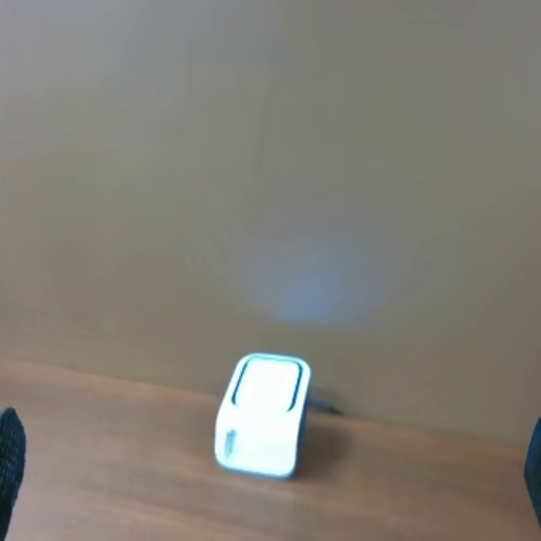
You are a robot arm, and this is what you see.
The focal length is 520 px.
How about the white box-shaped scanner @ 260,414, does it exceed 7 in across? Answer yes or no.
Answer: no
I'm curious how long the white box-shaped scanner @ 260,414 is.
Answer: around 137 mm
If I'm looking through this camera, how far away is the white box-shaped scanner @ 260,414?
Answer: around 555 mm
